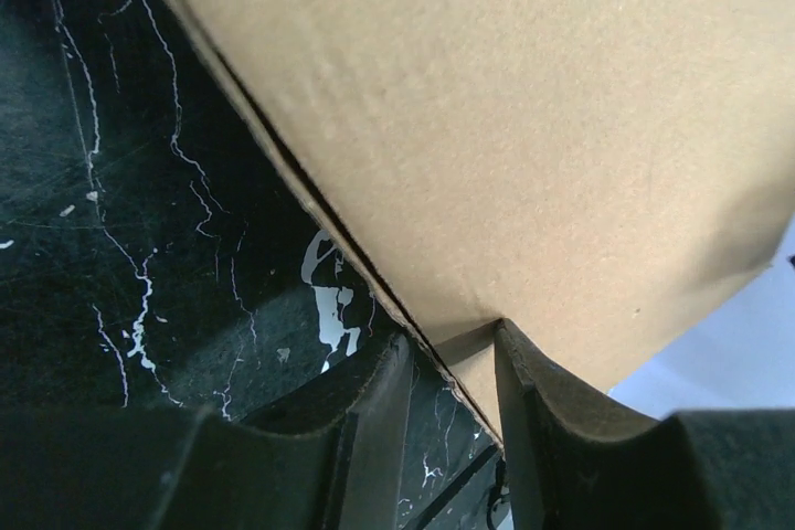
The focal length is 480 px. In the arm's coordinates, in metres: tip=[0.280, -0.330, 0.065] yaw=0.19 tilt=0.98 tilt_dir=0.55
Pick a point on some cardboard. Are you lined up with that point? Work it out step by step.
Cardboard: pixel (548, 155)
Spot straight below the gripper: (451, 326)
Error right in the image ≈ 0.013 m
Error up in the image ≈ 0.057 m
Image right, in the arm's axes = (cos(yaw), sin(yaw)) = (cos(0.19), sin(0.19)) = (0.982, 0.189)
Image up, in the arm's axes = (-sin(yaw), cos(yaw)) = (-0.189, 0.982)
Move = error right * image right + error up * image up = 0.013 * (0.982, 0.189) + 0.057 * (-0.189, 0.982) = (0.002, 0.058) m
New position = tip + move = (0.280, -0.330) + (0.002, 0.058) = (0.282, -0.272) m
Length of the move = sqrt(0.002^2 + 0.058^2) = 0.058 m
Lined up (within 0.02 m)? 0.058 >= 0.02, so no
